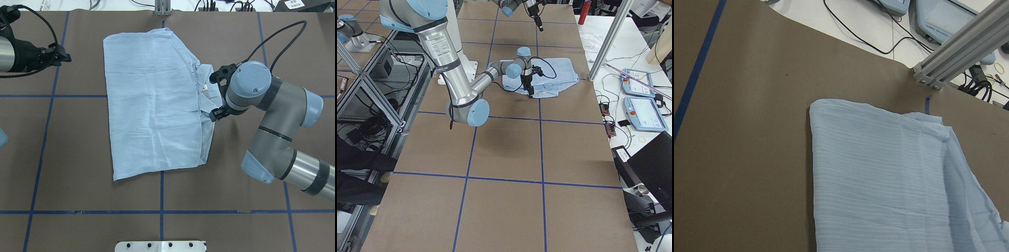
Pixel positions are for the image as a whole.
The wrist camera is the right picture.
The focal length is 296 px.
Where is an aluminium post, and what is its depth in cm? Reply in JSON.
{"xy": [971, 41], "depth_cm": 47.8}
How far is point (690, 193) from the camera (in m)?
0.329
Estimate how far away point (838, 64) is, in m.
0.514
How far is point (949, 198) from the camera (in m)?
0.494
